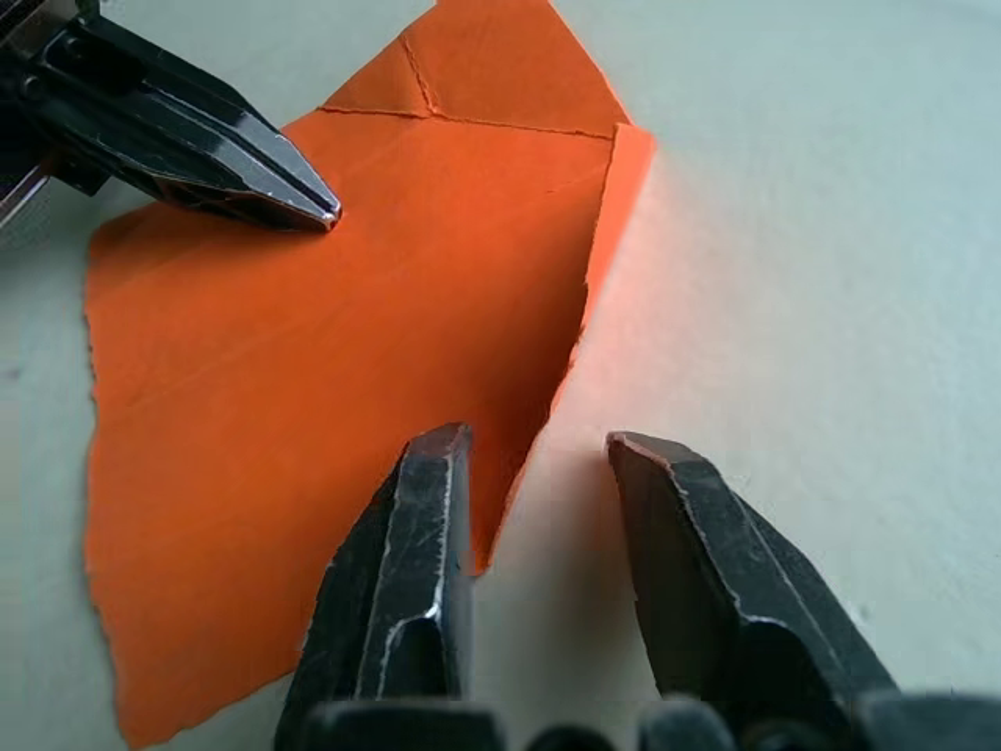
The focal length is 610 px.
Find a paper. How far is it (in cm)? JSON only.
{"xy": [269, 366], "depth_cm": 13.5}
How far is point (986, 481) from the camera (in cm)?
9.4
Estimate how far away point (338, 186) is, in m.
0.157
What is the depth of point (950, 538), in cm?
9.2
